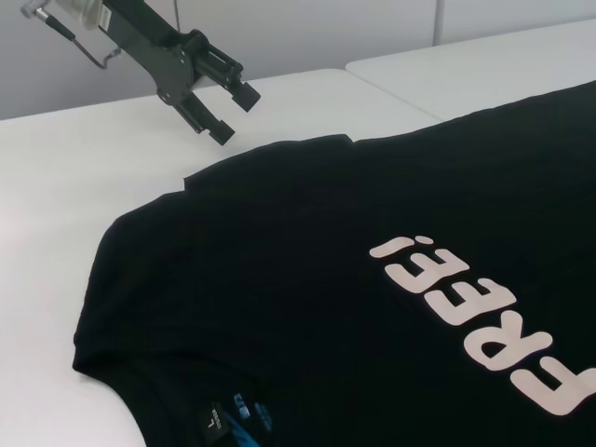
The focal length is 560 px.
Q: I want to know how far the point at (285, 58) is from the camera.
[A] 128.3 centimeters
[B] 88.4 centimeters
[C] 60.9 centimeters
A: B
Q: I want to know how far the point at (141, 192) is from the camera.
[A] 14.5 centimeters
[B] 27.8 centimeters
[C] 53.2 centimeters
[D] 101.8 centimeters
A: C
Q: I want to know how far the point at (271, 376) is from the camera.
[A] 32.5 centimeters
[B] 202.4 centimeters
[C] 59.8 centimeters
[D] 110.0 centimeters
A: A
Q: I want to know how far the point at (402, 125) is from the camera.
[A] 36.9 centimeters
[B] 64.3 centimeters
A: B
Q: I want to know how far the point at (201, 329) is from the camera.
[A] 36.0 centimeters
[B] 63.0 centimeters
[C] 20.6 centimeters
[D] 110.0 centimeters
A: A
Q: I want to know how far the point at (263, 184) is from the camera.
[A] 18.0 centimeters
[B] 36.4 centimeters
[C] 25.6 centimeters
[D] 51.8 centimeters
A: D
Q: From the camera, how far is the point at (147, 91)?
[A] 85.3 centimeters
[B] 40.4 centimeters
A: A
Q: If I drew a straight line from the point at (141, 192) to the point at (402, 125), how long would it be?
[A] 60.1 centimeters
[B] 7.4 centimeters
[C] 29.9 centimeters
[D] 14.9 centimeters
A: C
